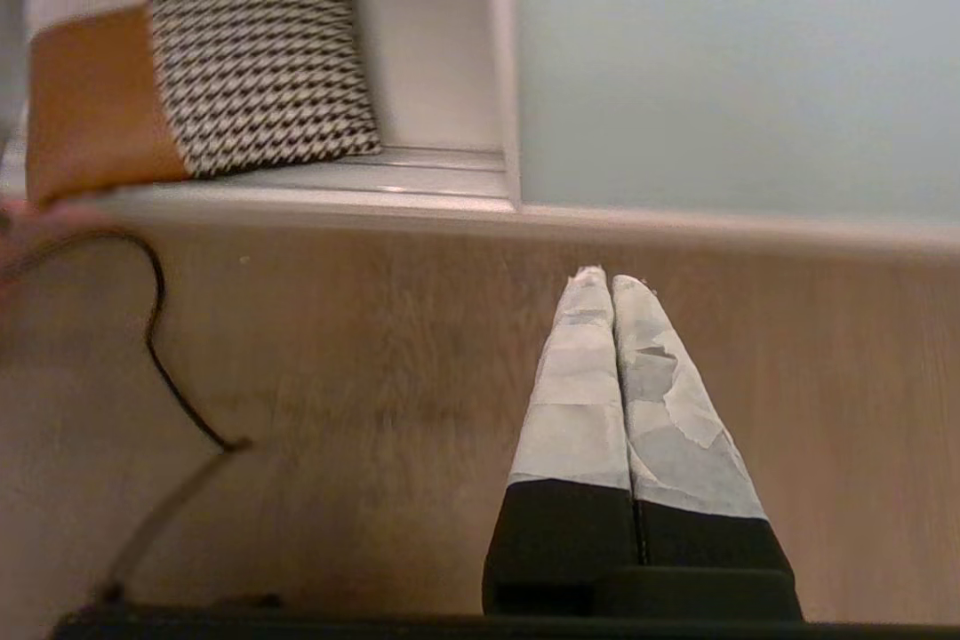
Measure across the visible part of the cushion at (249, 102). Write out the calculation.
Real size: about 41.1 cm
Opposite edges: (29, 102), (369, 102)
Size in pixels = 369 - 29 = 340 px
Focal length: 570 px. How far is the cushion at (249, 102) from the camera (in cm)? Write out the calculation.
Depth = focal length * real size / size in pixels = 570 * 41.1 / 340 = 68.9 cm
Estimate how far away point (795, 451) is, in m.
0.872
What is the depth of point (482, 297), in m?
0.876
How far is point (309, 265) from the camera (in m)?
0.871
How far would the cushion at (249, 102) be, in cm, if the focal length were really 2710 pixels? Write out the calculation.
Depth = focal length * real size / size in pixels = 2710 * 41.1 / 340 = 327.6 cm
